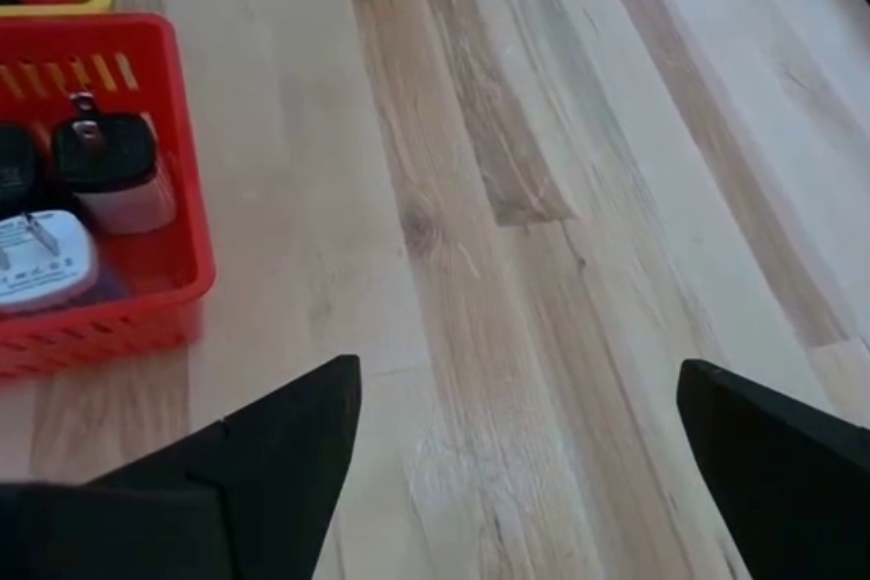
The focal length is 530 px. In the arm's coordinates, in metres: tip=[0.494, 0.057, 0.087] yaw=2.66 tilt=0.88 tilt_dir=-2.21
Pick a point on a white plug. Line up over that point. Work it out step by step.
White plug: pixel (25, 261)
Going straight down, the gripper lands at: (453, 468)
Gap right in the image ≈ -0.137 m
Gap up in the image ≈ 0.047 m
Image right, in the arm's axes = (cos(yaw), sin(yaw)) = (cos(2.66), sin(2.66)) = (-0.886, 0.463)
Image up, in the arm's axes = (-sin(yaw), cos(yaw)) = (-0.463, -0.886)
Move = gap right * image right + gap up * image up = -0.137 * (-0.886, 0.463) + 0.047 * (-0.463, -0.886) = (0.100, -0.105) m
Target = tip + move = (0.494, 0.057) + (0.100, -0.105) = (0.594, -0.048) m
Length of the move = sqrt(0.100^2 + (-0.105)^2) = 0.145 m
Already lined up (within 0.02 m)? 0.145 >= 0.02, so no
